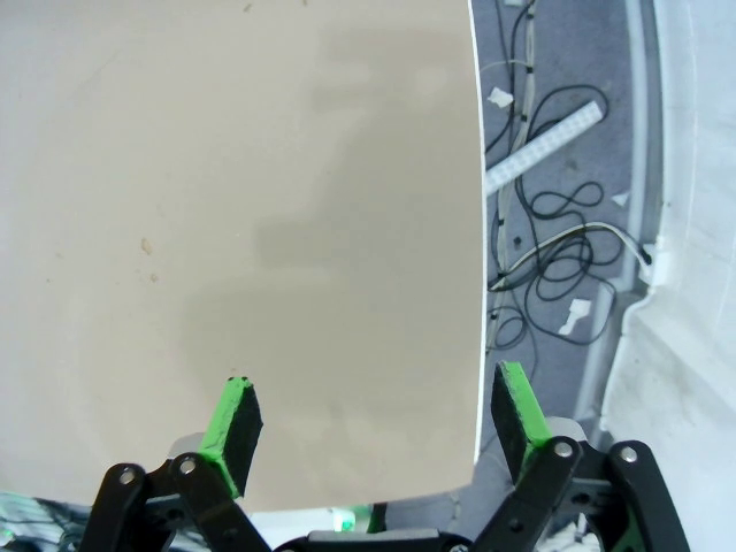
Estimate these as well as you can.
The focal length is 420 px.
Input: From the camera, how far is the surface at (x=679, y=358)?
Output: 1045 mm
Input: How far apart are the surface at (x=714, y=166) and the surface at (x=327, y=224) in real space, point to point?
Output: 1183 mm
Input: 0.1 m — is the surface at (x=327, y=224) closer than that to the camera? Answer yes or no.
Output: No
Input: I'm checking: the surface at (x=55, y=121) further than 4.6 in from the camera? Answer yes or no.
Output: Yes
